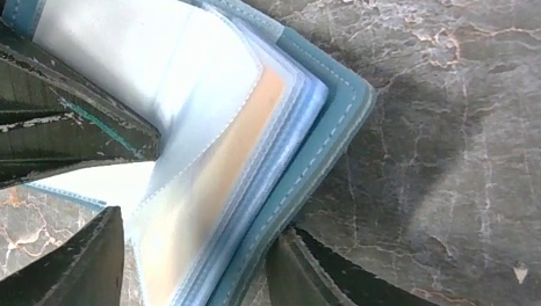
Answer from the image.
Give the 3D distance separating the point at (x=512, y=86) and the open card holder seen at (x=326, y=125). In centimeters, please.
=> About 4.9 centimeters
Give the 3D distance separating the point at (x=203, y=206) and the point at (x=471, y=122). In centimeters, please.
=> About 7.5 centimeters
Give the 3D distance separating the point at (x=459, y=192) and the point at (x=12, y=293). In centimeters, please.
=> About 11.1 centimeters
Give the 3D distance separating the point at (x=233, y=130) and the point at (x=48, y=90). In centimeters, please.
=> About 6.5 centimeters
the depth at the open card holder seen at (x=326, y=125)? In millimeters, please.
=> About 124 millimeters
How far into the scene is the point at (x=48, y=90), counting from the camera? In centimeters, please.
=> About 15.5 centimeters
